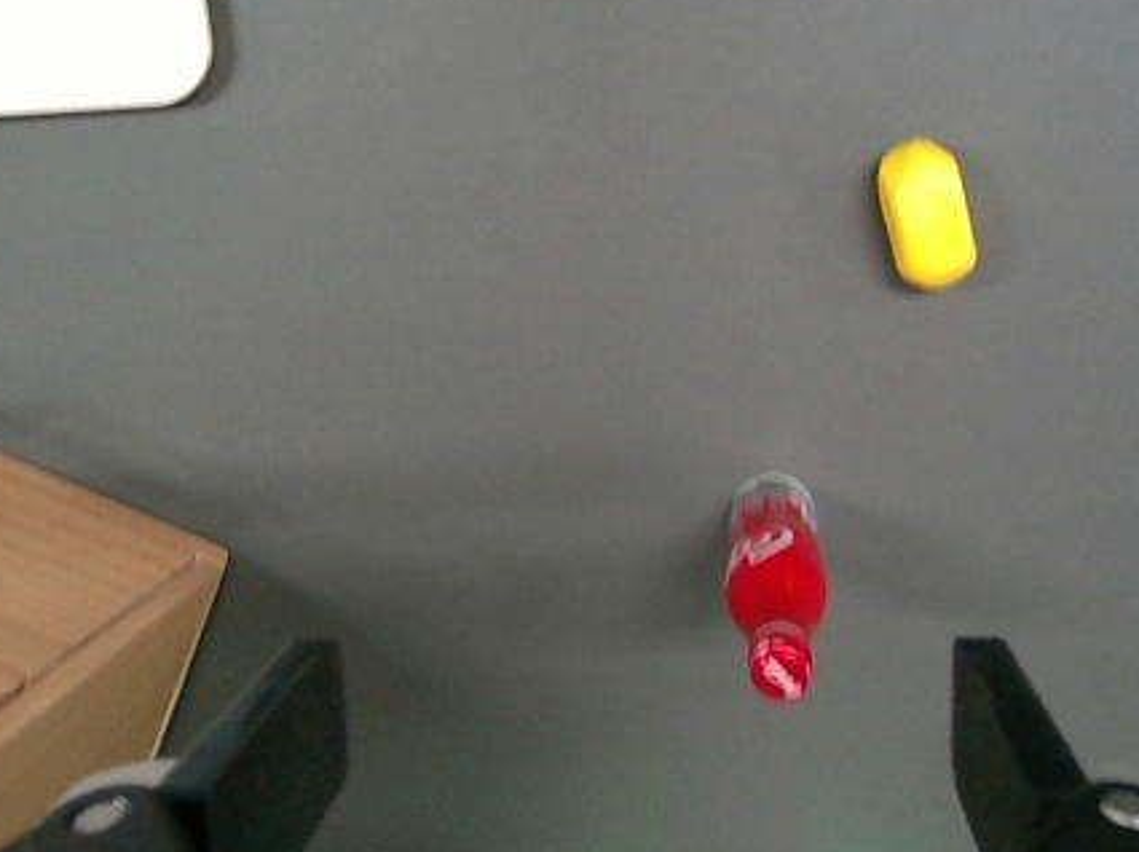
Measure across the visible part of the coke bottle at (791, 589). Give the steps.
Real span ≈ 5.2 cm
Edges: (724, 589), (829, 589)
Span in the image = 829 - 724 = 105 px
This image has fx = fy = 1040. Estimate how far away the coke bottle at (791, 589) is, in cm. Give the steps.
Depth = focal length · real span / span in the image = 1040 · 5.2 / 105 = 51.5 cm
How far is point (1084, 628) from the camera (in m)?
0.641
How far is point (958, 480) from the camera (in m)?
0.626
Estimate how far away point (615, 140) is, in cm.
59.5
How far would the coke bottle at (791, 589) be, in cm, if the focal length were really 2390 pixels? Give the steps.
Depth = focal length · real span / span in the image = 2390 · 5.2 / 105 = 118.4 cm
